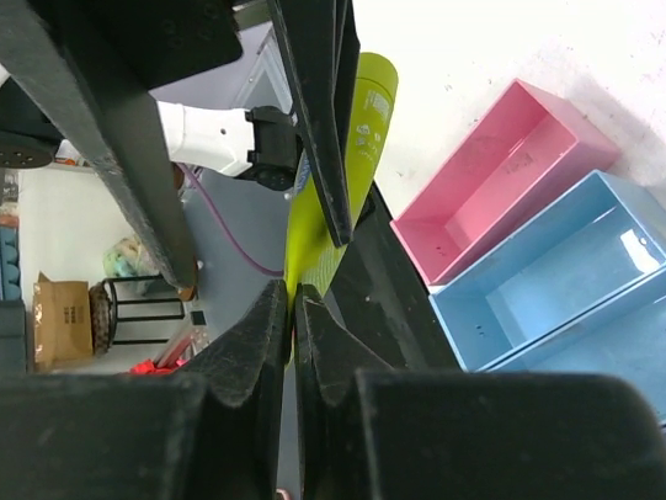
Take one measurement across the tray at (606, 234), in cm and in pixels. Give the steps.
Real size: about 17.7 cm
Edges: (439, 318), (661, 209)
Apparent size = sqrt((661 - 439)^2 + (318 - 209)^2) = 247 px
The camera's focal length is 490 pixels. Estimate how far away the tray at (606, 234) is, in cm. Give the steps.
Distance from the camera = focal length * real size / apparent size = 490 * 17.7 / 247 = 35.1 cm
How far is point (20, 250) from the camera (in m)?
2.442
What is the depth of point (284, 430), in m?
0.715
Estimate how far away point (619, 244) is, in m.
0.365
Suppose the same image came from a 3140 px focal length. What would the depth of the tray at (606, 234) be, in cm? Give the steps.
Distance from the camera = focal length * real size / apparent size = 3140 * 17.7 / 247 = 225.0 cm
